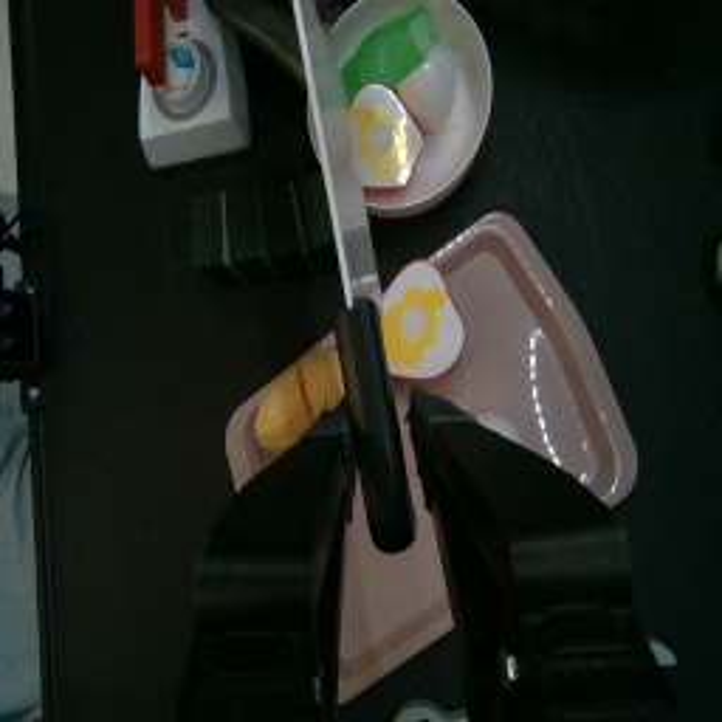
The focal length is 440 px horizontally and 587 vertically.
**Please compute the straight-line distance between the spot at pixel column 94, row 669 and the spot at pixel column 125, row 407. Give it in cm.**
12.4 cm

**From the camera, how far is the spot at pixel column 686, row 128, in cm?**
26.4 cm

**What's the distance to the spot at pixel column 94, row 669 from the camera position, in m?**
0.273 m

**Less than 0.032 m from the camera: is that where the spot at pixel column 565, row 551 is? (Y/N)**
N

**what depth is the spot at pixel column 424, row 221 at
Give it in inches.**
11.0 in

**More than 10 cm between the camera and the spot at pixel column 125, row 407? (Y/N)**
Y

